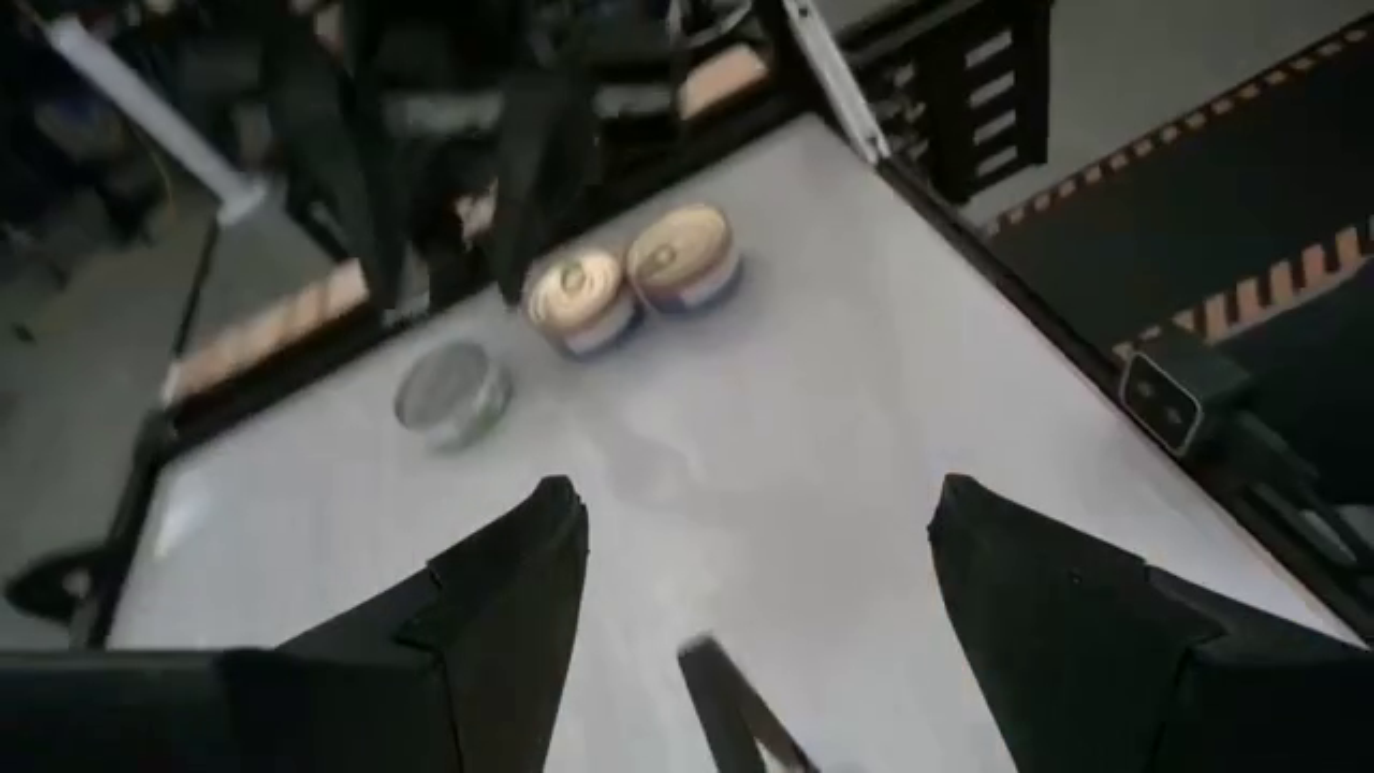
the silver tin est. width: 7.7 cm.
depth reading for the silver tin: 53.4 cm.
